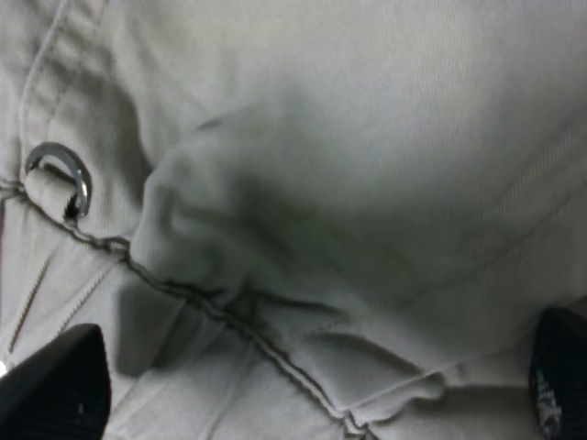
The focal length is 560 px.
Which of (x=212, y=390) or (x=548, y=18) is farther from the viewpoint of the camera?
(x=212, y=390)

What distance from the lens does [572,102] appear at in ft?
0.36

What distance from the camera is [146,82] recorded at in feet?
0.44

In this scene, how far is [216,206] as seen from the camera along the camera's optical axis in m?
0.13

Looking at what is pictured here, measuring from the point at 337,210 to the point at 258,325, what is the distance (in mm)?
33

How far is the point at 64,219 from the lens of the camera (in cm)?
12.9

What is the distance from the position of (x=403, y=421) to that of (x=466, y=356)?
0.02m

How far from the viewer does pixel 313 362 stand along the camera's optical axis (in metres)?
0.13

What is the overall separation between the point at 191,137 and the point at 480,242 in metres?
0.07

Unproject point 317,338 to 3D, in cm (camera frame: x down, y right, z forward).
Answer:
(2.8, 0.6, 13.1)

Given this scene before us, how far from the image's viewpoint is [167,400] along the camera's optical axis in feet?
0.44

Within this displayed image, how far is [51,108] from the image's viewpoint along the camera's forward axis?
129 millimetres

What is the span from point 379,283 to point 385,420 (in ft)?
0.11

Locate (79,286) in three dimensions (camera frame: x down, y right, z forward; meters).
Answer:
(0.016, -0.050, 0.132)

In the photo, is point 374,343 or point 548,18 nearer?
point 548,18

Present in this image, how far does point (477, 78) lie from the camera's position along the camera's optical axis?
11.4 centimetres
